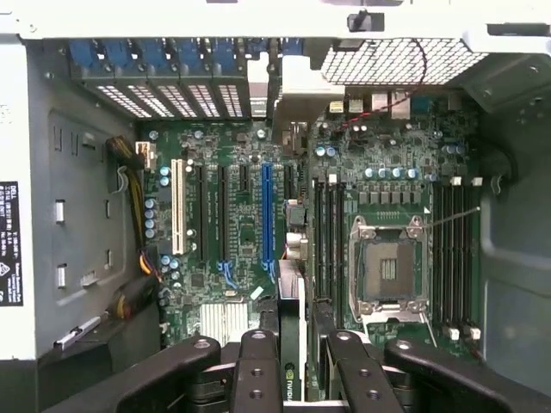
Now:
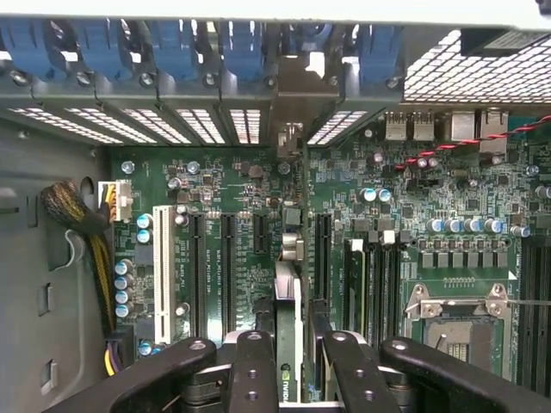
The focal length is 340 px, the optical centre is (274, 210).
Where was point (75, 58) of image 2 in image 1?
[136, 57]
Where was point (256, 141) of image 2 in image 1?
[241, 115]
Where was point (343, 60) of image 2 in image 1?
[278, 56]
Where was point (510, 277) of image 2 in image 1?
[426, 211]
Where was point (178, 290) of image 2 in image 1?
[188, 220]
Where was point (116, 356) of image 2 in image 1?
[147, 258]
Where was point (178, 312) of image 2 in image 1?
[188, 233]
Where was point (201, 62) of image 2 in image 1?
[202, 58]
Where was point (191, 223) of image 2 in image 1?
[197, 172]
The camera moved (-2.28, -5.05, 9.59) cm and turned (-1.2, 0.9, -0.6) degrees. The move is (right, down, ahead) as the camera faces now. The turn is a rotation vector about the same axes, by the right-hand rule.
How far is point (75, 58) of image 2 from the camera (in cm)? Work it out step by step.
Match in image 1: (136, 57)
Lens distortion: small
Without the rotation = (136, 57) rotated by (1.2, -0.9, 0.6) degrees = (130, 46)
Parallax in x = 130 - 75 = 55 px
Pixels from centre = 130 - 274 = -144 px
Depth = (focal length * move right - pixels from centre * move ahead) / parallax = (340 * (-2.28) - (-144) * 9.59) / 55 = (-775.2 - (-1380.96)) / 55 = 605.76 / 55 = 11.0 cm
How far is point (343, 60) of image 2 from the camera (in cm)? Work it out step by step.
Match in image 1: (278, 56)
Lens distortion: small
Without the rotation = (278, 56) rotated by (1.2, -0.9, 0.6) degrees = (274, 47)
Parallax in x = 274 - 343 = -69 px
Pixels from centre = 274 - 274 = 0 px
Depth = (focal length * move right - pixels from centre * move ahead) / parallax = (340 * (-2.28) - 0 * 9.59) / (-69) = (-775.2 - 0) / (-69) = -775.2 / (-69) = 11.2 cm
